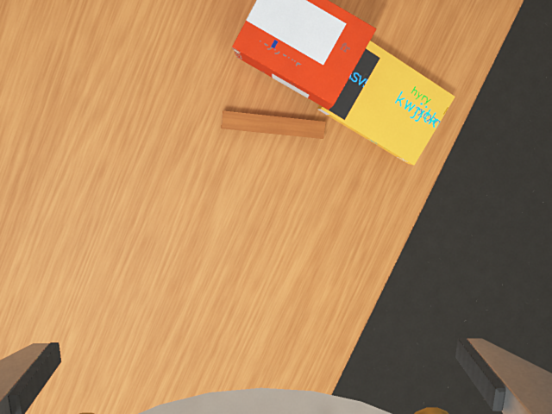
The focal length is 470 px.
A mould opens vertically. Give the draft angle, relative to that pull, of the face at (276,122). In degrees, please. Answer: 90
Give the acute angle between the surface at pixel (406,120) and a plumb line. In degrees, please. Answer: 90
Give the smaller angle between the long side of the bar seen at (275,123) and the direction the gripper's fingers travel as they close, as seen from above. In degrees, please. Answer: 6
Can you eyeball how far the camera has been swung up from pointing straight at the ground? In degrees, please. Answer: 14
